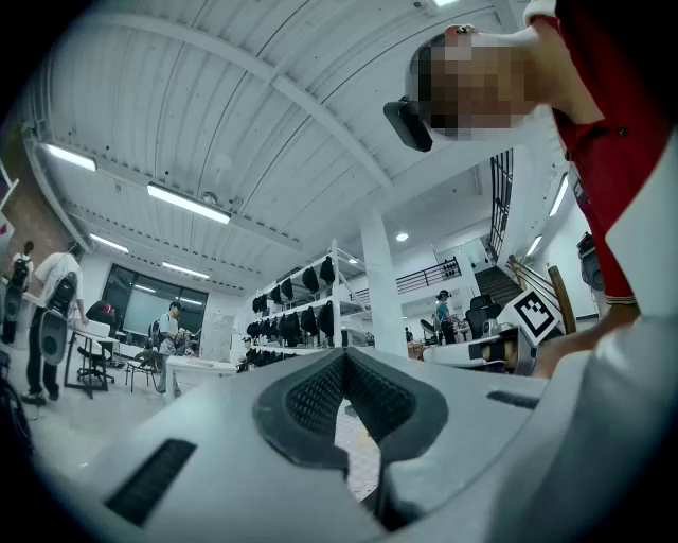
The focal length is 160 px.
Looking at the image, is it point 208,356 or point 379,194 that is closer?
point 379,194

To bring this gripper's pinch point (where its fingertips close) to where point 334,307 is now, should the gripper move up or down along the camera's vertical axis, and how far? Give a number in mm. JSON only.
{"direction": "down", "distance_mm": 249}

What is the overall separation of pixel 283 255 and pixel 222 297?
10.117 feet

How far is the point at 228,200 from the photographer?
2.007m

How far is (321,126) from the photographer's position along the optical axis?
1.312 m

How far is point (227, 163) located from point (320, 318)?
177.1cm

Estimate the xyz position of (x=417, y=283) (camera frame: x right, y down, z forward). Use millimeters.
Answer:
(3538, 632, 6900)

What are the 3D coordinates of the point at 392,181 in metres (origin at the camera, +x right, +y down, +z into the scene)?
(0.688, -1.166, 1.915)

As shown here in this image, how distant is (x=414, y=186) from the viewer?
5.794 ft

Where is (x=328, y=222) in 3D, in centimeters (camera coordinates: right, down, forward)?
(-19.6, -81.4, 266.2)

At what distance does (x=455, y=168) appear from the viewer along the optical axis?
1.502m

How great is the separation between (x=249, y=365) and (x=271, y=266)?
2.452 metres

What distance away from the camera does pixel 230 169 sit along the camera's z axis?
5.170 ft

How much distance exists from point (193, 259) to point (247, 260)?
4.539ft

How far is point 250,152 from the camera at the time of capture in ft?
4.743

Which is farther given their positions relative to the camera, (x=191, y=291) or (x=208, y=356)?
(x=191, y=291)

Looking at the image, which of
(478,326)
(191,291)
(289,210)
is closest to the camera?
(478,326)

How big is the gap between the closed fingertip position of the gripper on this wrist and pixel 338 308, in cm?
119.4

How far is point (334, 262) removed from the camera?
4.777 feet

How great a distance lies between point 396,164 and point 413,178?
10.82 inches

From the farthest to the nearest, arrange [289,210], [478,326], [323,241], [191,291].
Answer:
1. [191,291]
2. [323,241]
3. [289,210]
4. [478,326]

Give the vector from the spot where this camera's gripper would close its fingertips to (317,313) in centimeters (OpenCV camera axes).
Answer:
(-24.2, 38.7, 147.0)

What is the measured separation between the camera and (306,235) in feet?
9.735

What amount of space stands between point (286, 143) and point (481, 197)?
6874 millimetres

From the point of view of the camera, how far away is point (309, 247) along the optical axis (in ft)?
10.747

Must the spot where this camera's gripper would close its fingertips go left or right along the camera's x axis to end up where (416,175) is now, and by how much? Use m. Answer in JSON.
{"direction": "right", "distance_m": 0.953}
